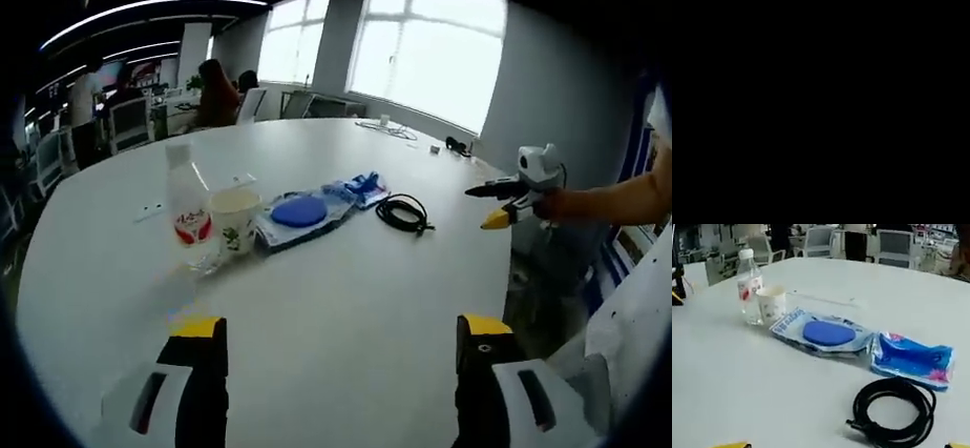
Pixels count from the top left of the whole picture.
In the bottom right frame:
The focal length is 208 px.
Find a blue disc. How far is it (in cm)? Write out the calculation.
Pixel: (824, 333)
Endpoints: (802, 330), (855, 338)
Size in pixels = sqrt((855 - 802)**2 + (338 - 330)**2) = 54 px
True size ~ 11.0 cm
Distance from the camera = focal length * true size / size in pixels = 208 * 11.0 / 54 = 42.4 cm
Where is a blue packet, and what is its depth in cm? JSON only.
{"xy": [913, 360], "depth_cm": 33.9}
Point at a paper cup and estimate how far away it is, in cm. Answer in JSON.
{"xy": [772, 306], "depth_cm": 41.2}
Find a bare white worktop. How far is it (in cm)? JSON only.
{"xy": [714, 390], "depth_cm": 29.0}
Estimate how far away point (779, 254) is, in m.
3.04
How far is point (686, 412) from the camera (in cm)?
24.6
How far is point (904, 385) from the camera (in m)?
0.29
